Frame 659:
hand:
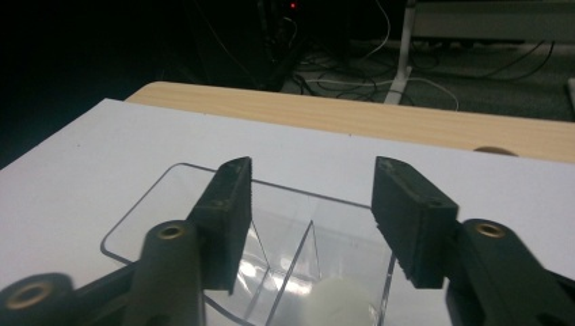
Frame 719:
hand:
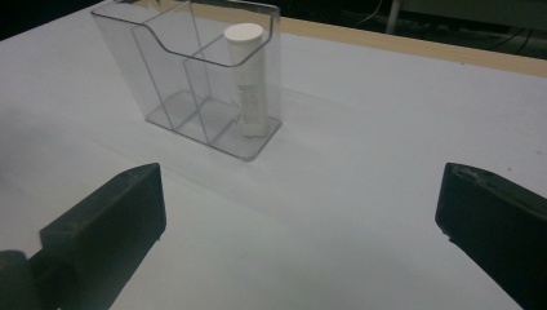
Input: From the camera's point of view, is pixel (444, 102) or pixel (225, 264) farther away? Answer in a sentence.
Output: I think pixel (444, 102).
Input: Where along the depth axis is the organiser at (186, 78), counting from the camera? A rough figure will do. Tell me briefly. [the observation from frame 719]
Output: Somewhere near 0.2 m.
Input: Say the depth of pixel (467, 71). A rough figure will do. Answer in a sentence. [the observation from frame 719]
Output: Its depth is about 0.3 m.
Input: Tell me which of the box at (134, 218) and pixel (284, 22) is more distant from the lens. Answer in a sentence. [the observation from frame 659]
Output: Pixel (284, 22) is more distant.
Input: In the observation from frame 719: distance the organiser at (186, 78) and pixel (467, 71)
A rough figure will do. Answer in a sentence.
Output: The distance is about 0.3 m.
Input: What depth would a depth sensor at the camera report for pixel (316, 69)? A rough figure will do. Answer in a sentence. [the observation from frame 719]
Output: Pixel (316, 69) sits about 0.3 m away.
